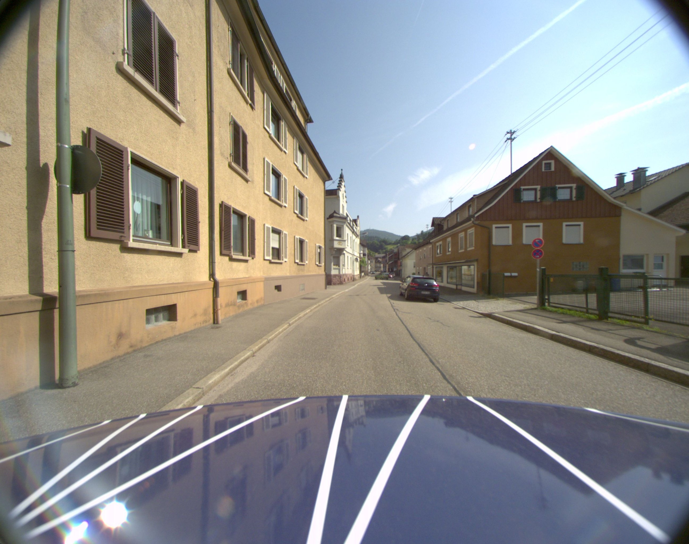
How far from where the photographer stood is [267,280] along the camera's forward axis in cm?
1050

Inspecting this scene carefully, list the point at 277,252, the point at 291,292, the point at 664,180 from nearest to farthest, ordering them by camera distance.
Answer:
the point at 277,252 → the point at 291,292 → the point at 664,180

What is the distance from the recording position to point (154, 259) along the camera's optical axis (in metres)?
4.61

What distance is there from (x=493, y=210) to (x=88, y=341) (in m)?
19.4

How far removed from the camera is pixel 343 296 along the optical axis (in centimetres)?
1700

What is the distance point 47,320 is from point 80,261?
0.88m

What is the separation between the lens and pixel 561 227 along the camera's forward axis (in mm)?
15842

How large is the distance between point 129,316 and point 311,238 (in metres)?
13.6

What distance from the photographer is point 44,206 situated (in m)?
2.72

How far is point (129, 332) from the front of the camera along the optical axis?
13.1 ft

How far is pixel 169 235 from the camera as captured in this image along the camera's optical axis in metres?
5.12

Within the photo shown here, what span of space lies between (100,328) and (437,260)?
27831mm

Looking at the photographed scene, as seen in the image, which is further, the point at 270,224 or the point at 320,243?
the point at 320,243

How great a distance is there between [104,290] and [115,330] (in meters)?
0.63

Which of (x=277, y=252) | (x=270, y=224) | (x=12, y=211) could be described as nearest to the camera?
(x=12, y=211)

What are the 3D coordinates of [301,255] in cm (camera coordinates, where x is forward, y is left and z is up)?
(1548, 284, 122)

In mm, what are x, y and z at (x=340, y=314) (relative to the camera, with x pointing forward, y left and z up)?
(9879, 214, -1612)

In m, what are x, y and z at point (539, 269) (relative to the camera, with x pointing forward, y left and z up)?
(16.06, -12.86, 0.34)

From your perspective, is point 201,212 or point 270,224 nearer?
point 201,212

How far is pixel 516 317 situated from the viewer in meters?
8.70

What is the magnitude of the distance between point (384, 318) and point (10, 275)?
806 cm

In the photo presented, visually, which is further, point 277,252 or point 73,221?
point 277,252

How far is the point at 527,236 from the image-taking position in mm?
16124
